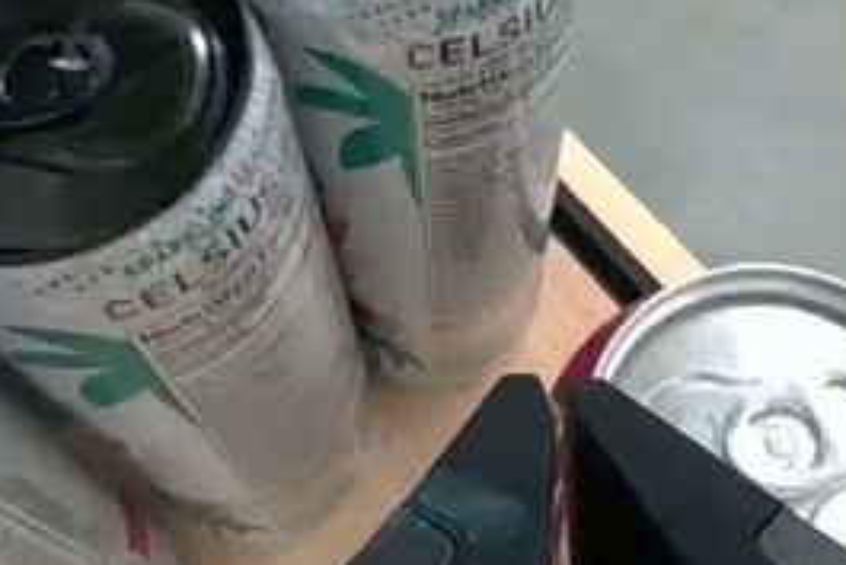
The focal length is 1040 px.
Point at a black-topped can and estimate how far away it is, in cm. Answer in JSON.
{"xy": [68, 161], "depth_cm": 12.8}
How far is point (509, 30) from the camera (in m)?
0.15
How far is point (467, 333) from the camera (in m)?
0.24
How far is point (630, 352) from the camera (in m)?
0.15
